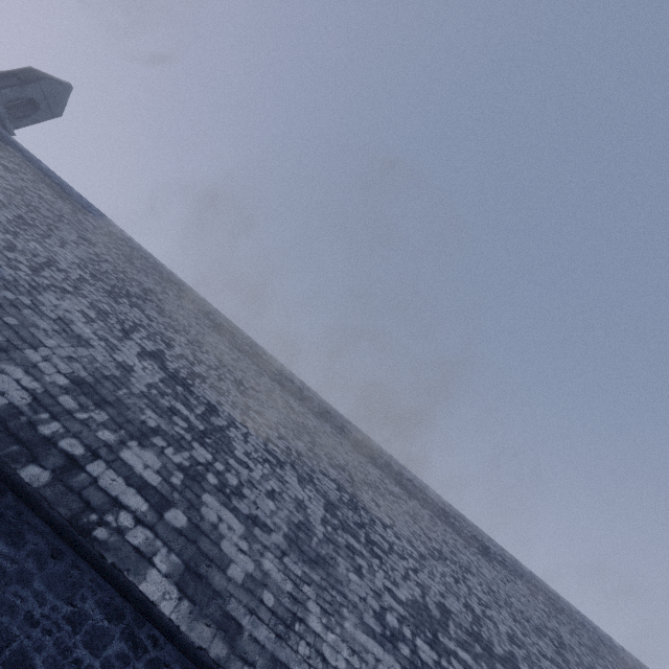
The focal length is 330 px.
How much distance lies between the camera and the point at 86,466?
4938mm

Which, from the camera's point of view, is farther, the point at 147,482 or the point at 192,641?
the point at 147,482

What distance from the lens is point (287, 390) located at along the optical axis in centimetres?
1216

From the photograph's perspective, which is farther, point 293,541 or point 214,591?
point 293,541

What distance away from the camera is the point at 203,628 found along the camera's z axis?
4.20 meters

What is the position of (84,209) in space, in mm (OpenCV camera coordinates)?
(-9870, -4925, 13188)

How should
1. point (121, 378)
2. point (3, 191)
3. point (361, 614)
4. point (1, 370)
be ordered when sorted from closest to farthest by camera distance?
point (1, 370) < point (361, 614) < point (121, 378) < point (3, 191)

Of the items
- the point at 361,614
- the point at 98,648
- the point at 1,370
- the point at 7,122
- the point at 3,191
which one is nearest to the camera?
the point at 98,648

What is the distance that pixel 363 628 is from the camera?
5.75 metres

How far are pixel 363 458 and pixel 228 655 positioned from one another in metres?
7.86

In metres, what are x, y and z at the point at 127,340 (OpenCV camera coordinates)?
(-5.00, 0.14, 8.05)

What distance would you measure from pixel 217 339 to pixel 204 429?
4941mm

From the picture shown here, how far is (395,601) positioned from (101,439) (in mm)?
6403

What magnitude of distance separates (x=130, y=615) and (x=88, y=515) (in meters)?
1.32

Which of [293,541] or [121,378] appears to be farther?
[121,378]

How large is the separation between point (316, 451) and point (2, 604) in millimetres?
6861

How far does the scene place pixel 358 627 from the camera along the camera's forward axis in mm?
5699

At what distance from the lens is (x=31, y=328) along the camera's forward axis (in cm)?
641

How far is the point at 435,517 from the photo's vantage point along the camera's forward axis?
11.3 m

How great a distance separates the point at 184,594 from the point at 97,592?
102 cm

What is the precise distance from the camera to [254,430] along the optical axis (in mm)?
8586

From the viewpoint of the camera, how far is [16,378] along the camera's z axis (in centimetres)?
536

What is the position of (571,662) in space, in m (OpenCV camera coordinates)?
(6.49, 8.98, 9.16)
